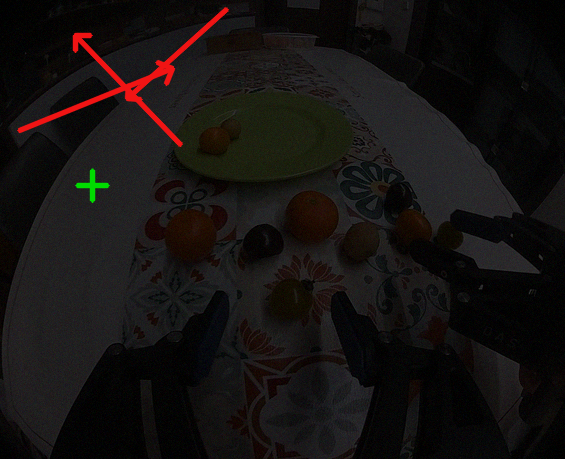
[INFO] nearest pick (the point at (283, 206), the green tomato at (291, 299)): green tomato at (291, 299)
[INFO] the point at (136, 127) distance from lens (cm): 30.0
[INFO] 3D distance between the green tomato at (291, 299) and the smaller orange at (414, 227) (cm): 11.5
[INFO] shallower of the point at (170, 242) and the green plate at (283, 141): point at (170, 242)
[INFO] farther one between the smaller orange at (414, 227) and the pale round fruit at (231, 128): pale round fruit
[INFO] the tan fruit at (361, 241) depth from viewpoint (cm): 14.8
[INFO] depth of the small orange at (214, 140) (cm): 20.3
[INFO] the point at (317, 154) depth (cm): 21.1
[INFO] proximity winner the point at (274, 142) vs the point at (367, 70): point at (274, 142)
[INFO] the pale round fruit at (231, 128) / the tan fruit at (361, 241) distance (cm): 19.1
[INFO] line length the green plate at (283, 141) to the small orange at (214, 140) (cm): 8.0
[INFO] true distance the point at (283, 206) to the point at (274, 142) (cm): 9.8
